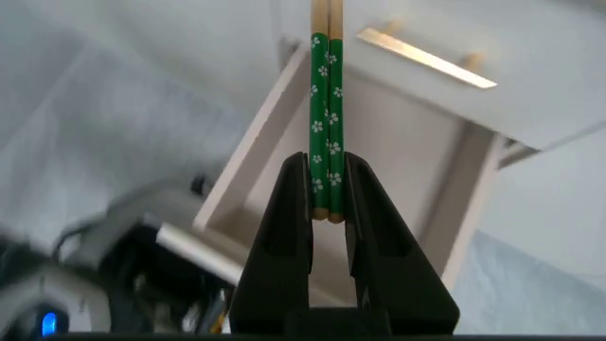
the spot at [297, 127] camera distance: 0.553 m
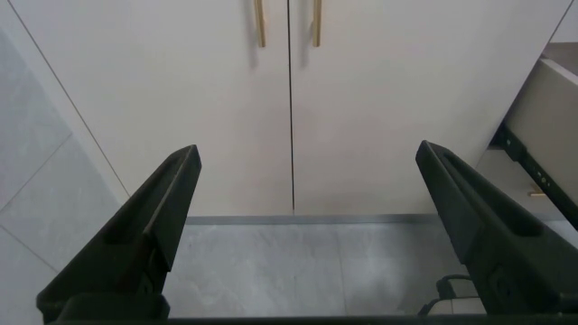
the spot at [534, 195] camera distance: 0.646 m
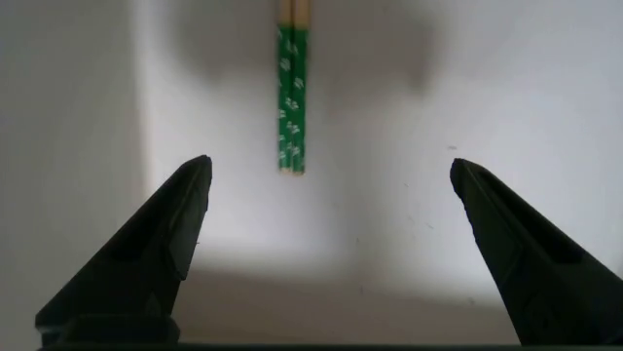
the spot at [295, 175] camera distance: 0.179 m
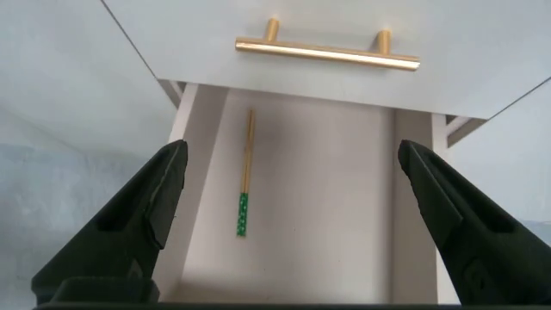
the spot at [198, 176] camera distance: 0.416 m
